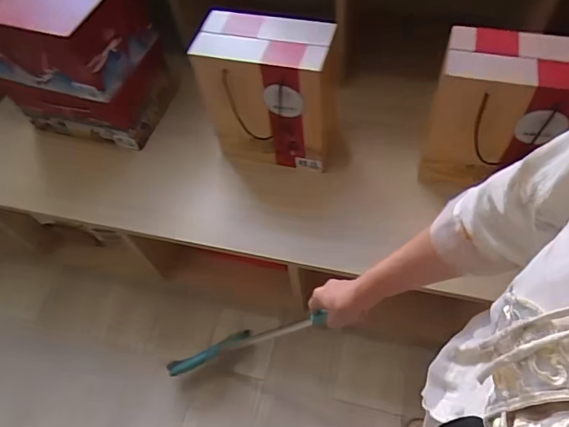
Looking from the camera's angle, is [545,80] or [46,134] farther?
[46,134]

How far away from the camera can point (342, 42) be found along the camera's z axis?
125.6 cm

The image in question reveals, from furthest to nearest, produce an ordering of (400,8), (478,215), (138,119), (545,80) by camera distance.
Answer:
(138,119) > (400,8) > (545,80) > (478,215)

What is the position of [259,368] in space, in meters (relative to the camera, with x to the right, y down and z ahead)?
(-0.073, 0.449, 1.270)

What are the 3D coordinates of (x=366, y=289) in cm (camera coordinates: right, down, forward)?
(10.4, 9.7, 55.4)

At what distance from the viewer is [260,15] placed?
1030mm

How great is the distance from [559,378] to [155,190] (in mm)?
1102

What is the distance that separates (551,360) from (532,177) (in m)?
0.190

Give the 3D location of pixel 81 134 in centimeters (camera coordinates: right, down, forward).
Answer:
(-63.7, -24.7, 137.8)

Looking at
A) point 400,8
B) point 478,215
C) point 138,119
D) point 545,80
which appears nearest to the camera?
point 478,215

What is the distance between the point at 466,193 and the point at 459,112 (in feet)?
1.734

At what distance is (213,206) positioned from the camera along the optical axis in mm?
1219

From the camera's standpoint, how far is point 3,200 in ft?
4.211

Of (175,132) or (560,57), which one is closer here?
(560,57)

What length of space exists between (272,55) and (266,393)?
0.934 meters

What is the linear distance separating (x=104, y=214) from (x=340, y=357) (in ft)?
2.560

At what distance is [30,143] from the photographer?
4.578 ft

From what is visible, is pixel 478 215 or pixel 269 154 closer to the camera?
pixel 478 215

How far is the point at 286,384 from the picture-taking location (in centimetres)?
126.0

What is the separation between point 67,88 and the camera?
3.812 feet

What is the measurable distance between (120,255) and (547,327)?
1.637 metres

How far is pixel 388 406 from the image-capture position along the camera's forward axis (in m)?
1.255

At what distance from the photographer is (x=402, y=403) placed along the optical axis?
1.259 metres
